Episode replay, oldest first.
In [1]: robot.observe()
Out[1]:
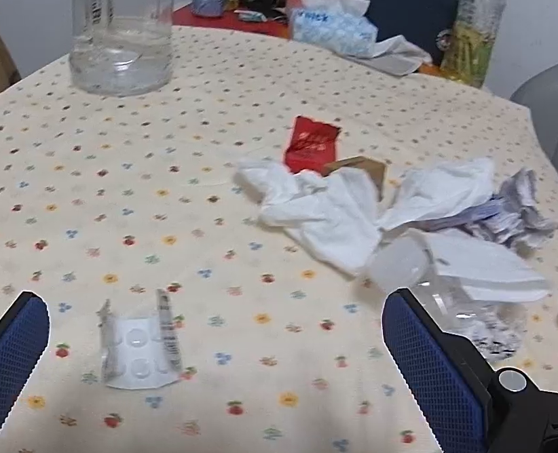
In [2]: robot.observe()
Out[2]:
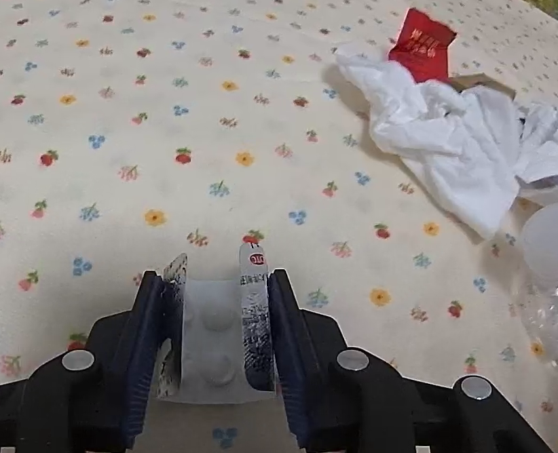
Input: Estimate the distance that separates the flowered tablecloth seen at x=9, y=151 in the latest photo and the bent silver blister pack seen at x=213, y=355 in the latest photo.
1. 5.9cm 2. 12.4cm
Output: 2
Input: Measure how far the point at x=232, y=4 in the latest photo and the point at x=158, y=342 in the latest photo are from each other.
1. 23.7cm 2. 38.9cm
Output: 1
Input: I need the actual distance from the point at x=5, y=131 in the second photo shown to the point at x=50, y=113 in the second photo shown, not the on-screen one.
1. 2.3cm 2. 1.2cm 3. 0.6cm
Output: 1
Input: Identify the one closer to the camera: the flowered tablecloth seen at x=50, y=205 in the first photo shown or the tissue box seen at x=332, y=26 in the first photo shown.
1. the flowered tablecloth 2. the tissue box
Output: 1
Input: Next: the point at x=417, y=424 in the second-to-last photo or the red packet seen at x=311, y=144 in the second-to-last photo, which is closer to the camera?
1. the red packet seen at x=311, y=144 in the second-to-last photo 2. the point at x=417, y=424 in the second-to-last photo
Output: 2
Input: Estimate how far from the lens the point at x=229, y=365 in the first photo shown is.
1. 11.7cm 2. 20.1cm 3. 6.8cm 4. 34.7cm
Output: 2
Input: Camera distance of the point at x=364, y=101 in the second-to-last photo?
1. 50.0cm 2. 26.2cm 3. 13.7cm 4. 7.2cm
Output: 1
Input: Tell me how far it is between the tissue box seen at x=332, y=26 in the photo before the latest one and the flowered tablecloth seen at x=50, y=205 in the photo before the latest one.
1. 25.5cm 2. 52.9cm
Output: 2
